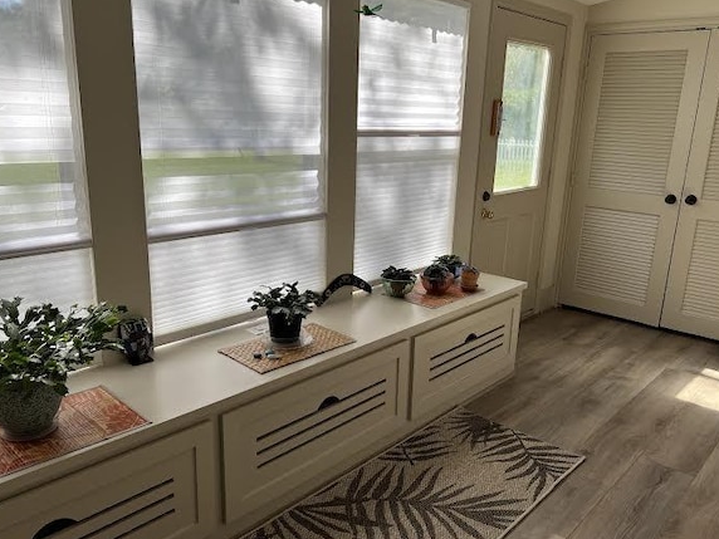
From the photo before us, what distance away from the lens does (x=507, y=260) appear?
3839 mm

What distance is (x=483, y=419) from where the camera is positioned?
2.80 metres

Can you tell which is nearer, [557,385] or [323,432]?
[323,432]

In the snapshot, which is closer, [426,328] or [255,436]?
[255,436]

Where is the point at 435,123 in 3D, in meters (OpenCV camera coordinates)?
(0.37, -0.72, 3.04)

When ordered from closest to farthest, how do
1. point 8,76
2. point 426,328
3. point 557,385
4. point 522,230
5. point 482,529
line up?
point 8,76 → point 482,529 → point 426,328 → point 557,385 → point 522,230

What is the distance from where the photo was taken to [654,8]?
369cm

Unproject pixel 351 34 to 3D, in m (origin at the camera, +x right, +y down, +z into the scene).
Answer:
(-0.03, -0.94, 2.48)

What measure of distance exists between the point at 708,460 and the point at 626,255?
6.03 feet

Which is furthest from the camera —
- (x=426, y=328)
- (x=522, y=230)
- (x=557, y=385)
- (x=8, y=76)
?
(x=522, y=230)

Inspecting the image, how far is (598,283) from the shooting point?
4252 mm

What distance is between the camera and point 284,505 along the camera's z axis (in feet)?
7.01

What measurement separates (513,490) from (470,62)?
80.7 inches

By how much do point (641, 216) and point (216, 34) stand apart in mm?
3009

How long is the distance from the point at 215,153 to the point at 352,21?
810mm

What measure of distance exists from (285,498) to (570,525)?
0.98m

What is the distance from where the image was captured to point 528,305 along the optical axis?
4.20 meters

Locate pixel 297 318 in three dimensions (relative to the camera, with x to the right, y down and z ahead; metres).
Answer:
(-0.22, 0.17, 2.16)

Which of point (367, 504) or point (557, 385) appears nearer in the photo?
point (367, 504)

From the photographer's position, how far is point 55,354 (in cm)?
155

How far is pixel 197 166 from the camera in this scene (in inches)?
83.8

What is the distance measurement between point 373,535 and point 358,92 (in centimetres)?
173

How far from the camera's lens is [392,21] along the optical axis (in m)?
2.69
